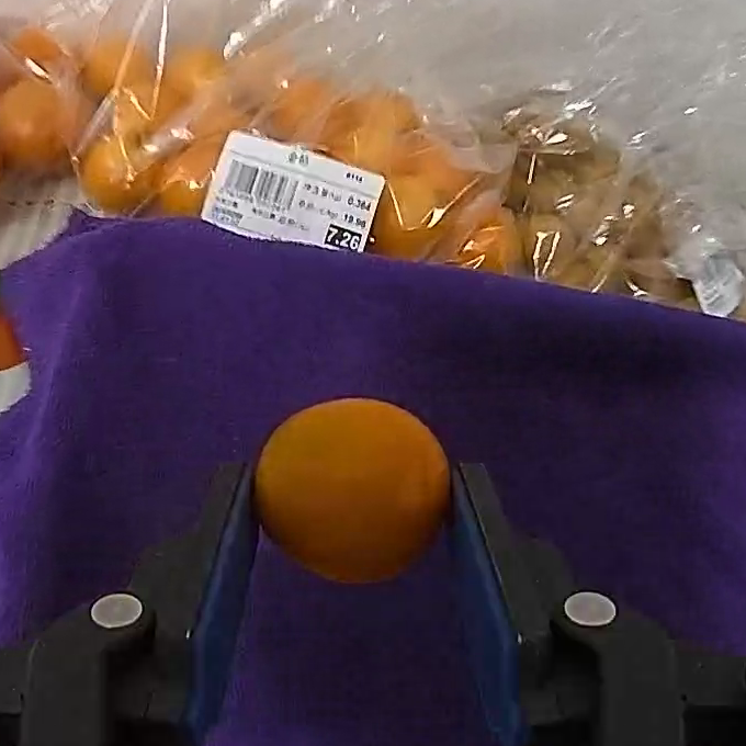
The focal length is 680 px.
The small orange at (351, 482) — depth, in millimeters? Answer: 108 millimeters
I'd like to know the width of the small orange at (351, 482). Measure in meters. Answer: 0.033 meters
